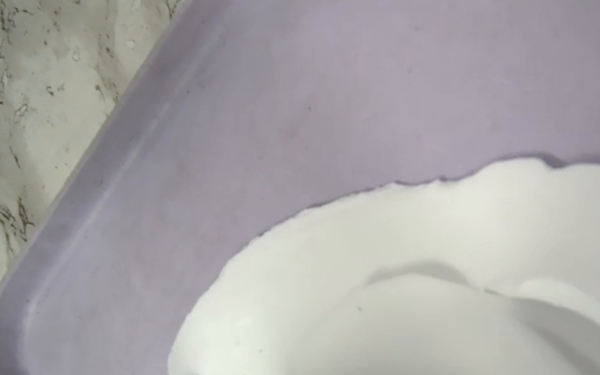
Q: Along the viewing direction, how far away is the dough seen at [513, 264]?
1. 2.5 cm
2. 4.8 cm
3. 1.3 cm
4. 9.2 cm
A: 4.
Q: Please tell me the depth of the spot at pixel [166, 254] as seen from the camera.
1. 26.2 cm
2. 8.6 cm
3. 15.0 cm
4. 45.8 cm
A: 3.
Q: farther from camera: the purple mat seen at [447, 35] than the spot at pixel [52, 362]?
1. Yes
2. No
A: 2.
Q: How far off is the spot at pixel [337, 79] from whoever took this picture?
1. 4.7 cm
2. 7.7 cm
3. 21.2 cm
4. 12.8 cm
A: 4.
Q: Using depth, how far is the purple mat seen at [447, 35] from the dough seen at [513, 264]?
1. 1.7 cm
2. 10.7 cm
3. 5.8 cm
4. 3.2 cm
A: 3.
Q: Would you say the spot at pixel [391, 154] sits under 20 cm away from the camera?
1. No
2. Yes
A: 2.
